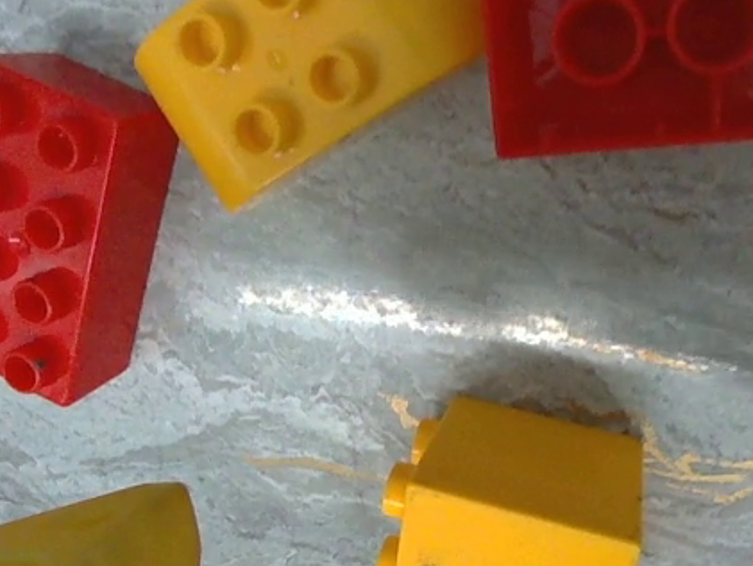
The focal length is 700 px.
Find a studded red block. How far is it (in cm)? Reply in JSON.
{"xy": [56, 249], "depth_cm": 12.7}
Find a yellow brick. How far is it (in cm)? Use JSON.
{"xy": [514, 532], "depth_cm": 11.1}
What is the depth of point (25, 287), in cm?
13.2
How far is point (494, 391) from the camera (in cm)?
14.0
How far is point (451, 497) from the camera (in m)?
0.11
